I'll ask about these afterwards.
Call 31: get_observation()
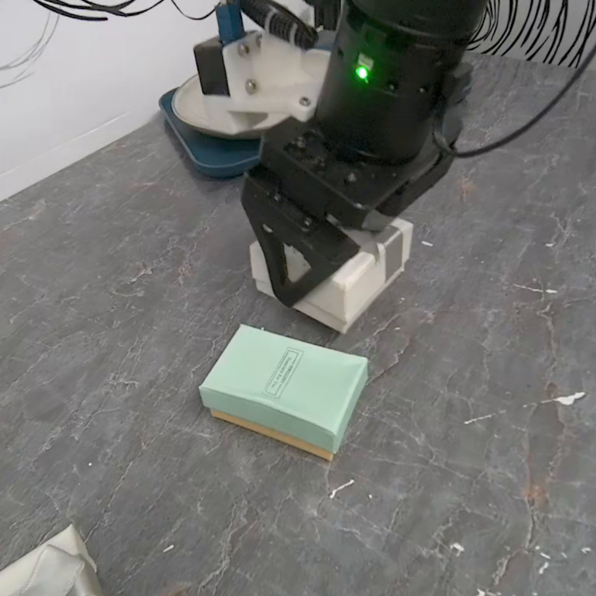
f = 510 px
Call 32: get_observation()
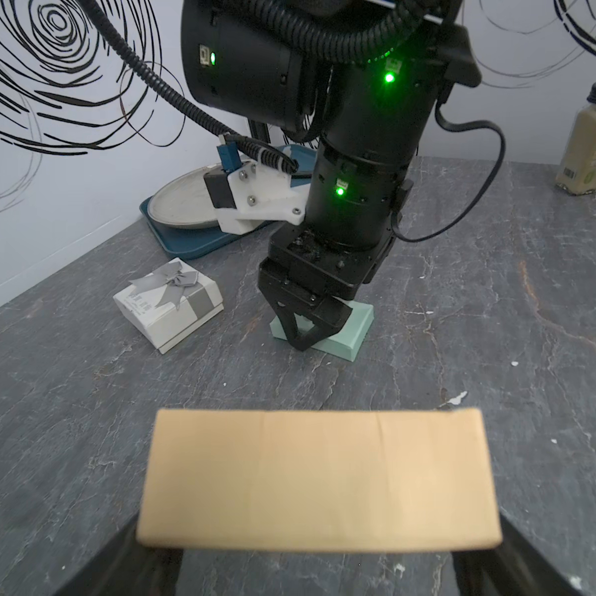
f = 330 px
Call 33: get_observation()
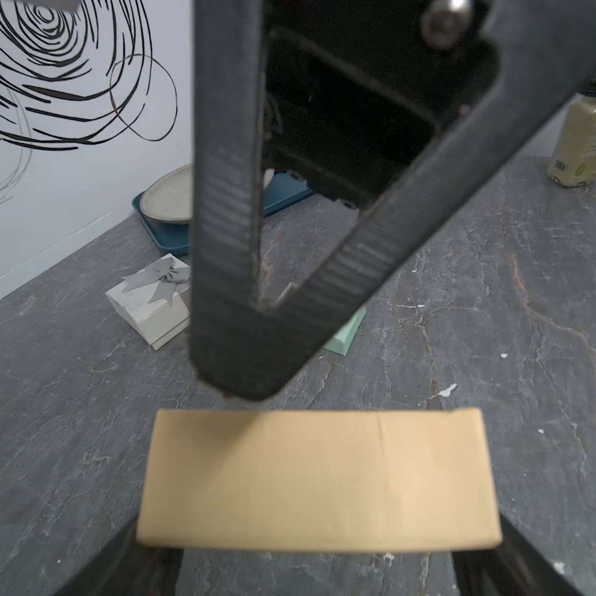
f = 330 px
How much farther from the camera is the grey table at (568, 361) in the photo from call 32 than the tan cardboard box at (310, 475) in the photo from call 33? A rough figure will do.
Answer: 176 millimeters.
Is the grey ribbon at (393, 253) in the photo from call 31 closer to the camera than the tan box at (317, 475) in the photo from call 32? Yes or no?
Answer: No.
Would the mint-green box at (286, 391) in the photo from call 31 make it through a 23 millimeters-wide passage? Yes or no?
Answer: No.
